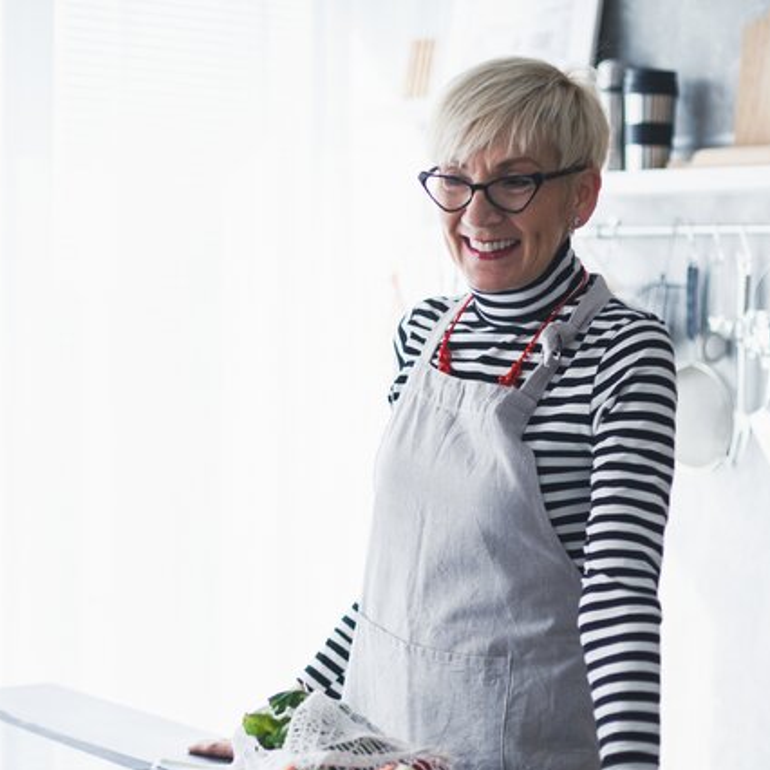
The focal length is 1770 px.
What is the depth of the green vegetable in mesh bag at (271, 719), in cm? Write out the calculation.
Edge pixels: (296, 688), (265, 749)
Physical size ≈ 6.9 cm
Apparent size = √((296 − 265)² + (749 − 688)²) = 68 px
Distance = focal length × physical size / apparent size = 1770 × 6.9 / 68 = 179.6 cm
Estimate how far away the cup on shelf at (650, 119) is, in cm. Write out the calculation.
Edge pixels: (648, 67), (648, 169)
Physical size ≈ 20.5 cm
Apparent size = 169 − 67 = 102 px
Distance = focal length × physical size / apparent size = 1770 × 20.5 / 102 = 355.7 cm
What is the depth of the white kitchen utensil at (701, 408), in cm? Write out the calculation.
Edge pixels: (706, 364), (703, 469)
Physical size ≈ 21.2 cm
Apparent size = √((706 − 703)² + (469 − 364)²) = 105 px
Distance = focal length × physical size / apparent size = 1770 × 21.2 / 105 = 357.4 cm
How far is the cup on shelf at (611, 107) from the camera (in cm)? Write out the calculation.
Edge pixels: (609, 58), (609, 169)
Physical size ≈ 22.9 cm
Apparent size = 169 − 58 = 111 px
Distance = focal length × physical size / apparent size = 1770 × 22.9 / 111 = 365.2 cm
